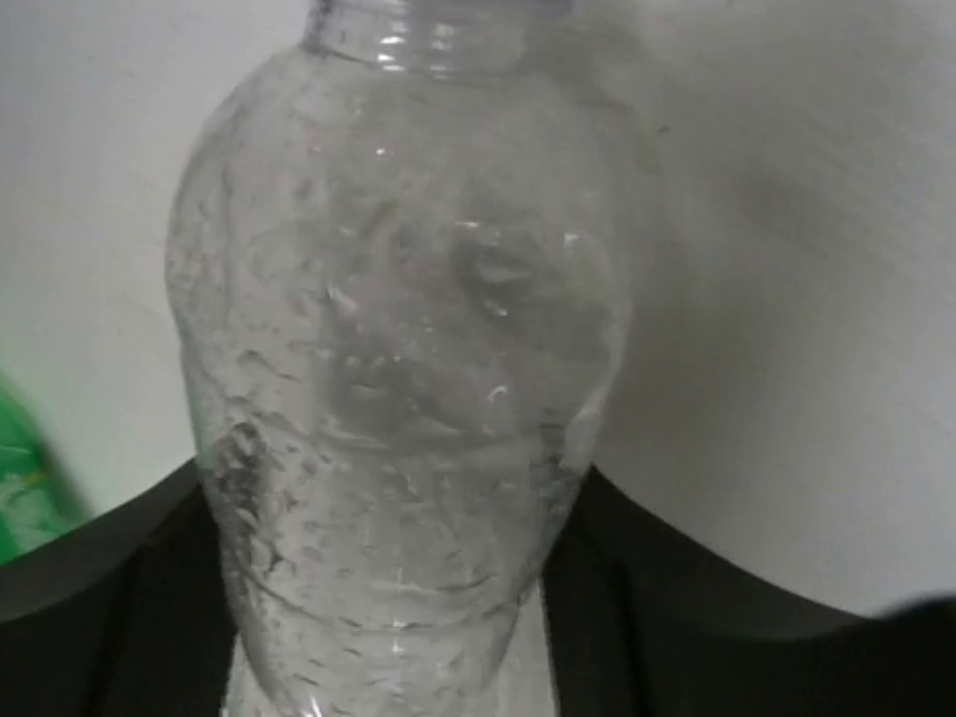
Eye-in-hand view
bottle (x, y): <392, 382>
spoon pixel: Not found.
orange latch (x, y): No orange latch visible.
